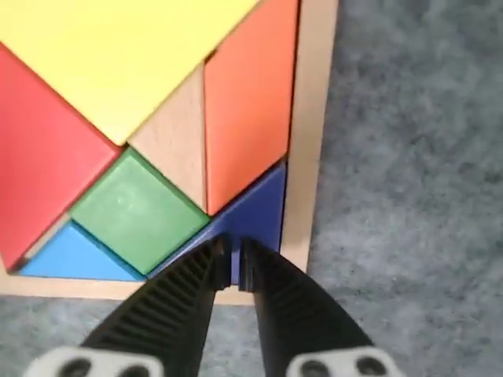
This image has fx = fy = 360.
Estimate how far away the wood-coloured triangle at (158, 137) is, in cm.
11.7
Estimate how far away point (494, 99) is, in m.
0.111
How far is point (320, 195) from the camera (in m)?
0.128
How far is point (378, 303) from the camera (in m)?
0.145
